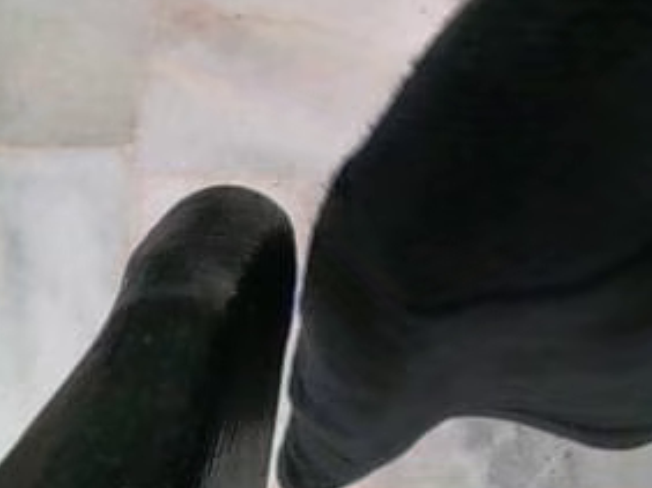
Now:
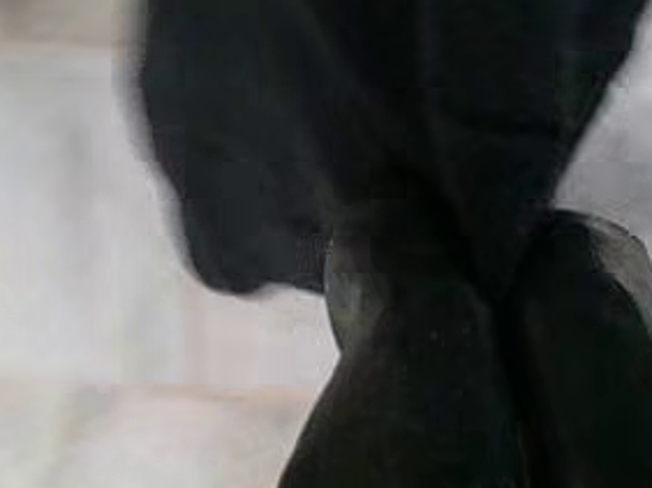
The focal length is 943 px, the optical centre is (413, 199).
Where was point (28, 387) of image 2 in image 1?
out of view
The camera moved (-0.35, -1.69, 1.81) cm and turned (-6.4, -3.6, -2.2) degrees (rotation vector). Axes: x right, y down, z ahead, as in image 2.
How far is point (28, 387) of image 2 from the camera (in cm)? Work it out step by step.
In image 1: out of view, so can't triangulate
Estimated depth ≈ 77.6 cm
